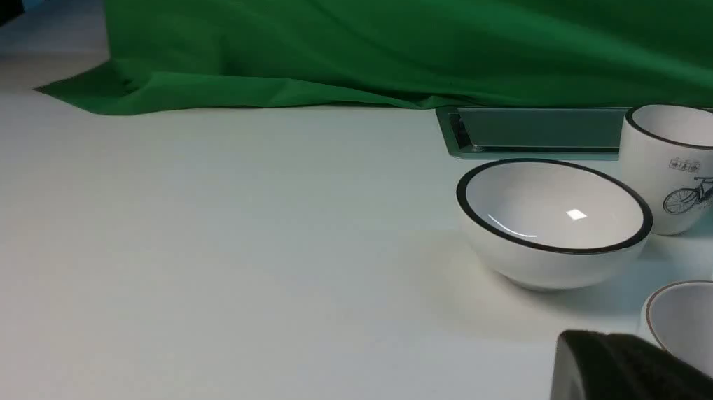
> Which is nearer to the camera, would you say: pixel (x=559, y=212) or pixel (x=604, y=12)?
pixel (x=559, y=212)
> hey which is further back, pixel (x=290, y=19) or pixel (x=276, y=287)
pixel (x=290, y=19)
> depth from camera for pixel (x=597, y=197)
Answer in cm. Roughly is fine. Leave out the unit.
41
> is pixel (x=190, y=239) behind pixel (x=62, y=59) depth-wise
Nope
